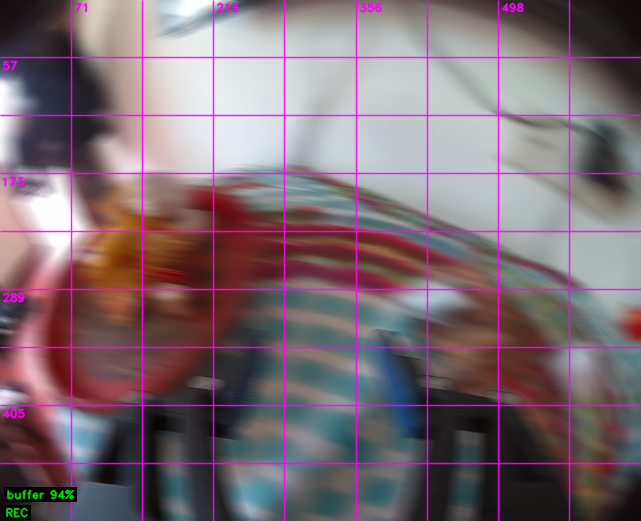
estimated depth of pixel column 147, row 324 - 20 cm
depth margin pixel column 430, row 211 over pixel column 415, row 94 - 10 cm
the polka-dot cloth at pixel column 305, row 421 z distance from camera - 15 cm
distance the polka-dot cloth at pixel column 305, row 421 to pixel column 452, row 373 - 12 cm
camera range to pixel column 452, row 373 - 16 cm
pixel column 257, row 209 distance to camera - 33 cm
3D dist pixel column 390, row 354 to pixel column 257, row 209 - 29 cm
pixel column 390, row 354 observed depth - 9 cm
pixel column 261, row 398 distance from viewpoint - 17 cm
